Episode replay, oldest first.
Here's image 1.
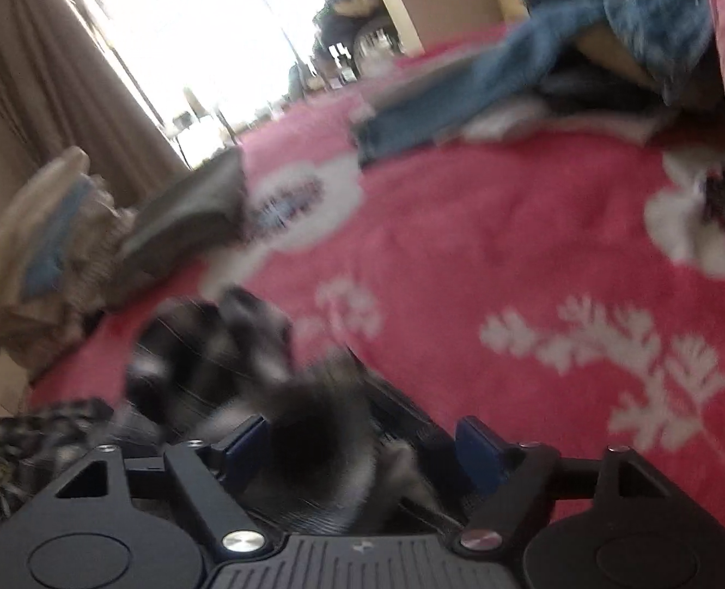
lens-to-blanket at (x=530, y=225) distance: 23.5 cm
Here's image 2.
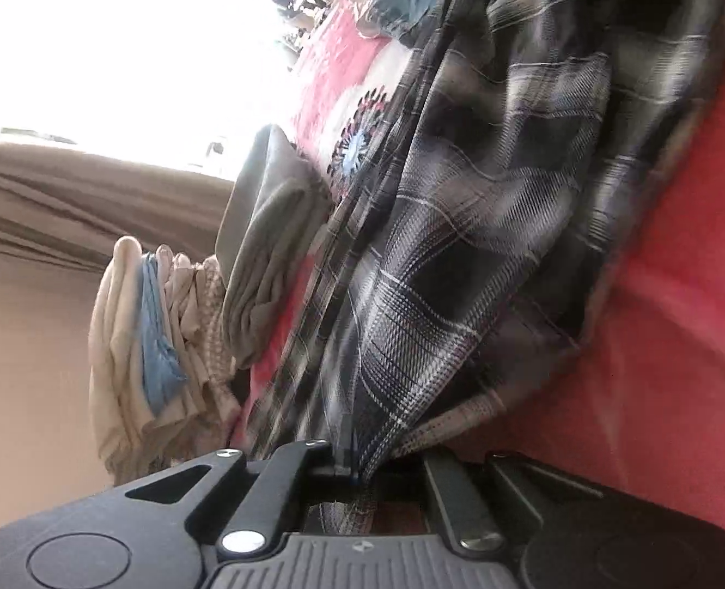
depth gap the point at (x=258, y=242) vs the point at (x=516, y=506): 31.1 cm
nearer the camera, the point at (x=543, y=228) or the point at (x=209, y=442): the point at (x=543, y=228)
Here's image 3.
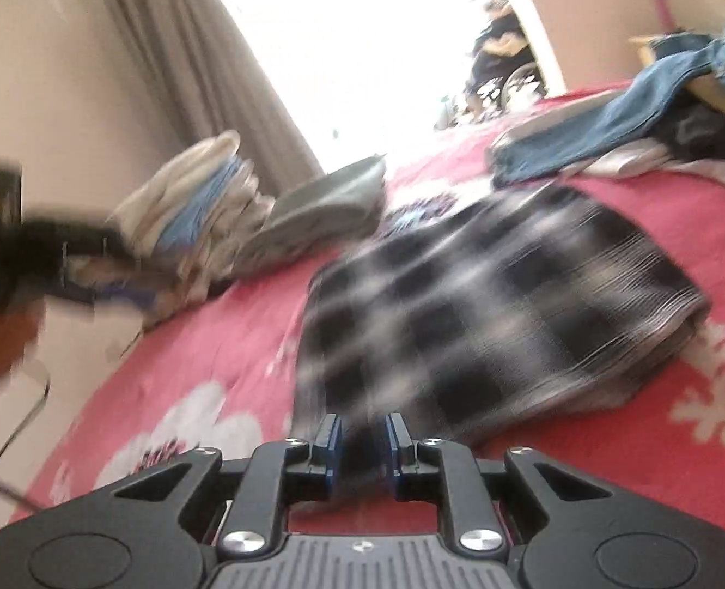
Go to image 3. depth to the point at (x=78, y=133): 125.8 cm
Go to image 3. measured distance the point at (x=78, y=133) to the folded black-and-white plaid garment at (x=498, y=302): 174.9 cm
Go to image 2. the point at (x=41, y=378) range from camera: 111.6 cm
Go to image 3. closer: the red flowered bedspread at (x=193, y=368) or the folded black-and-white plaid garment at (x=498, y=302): the folded black-and-white plaid garment
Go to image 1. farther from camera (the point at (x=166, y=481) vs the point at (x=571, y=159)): the point at (x=571, y=159)
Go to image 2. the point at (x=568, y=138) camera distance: 10.0 cm
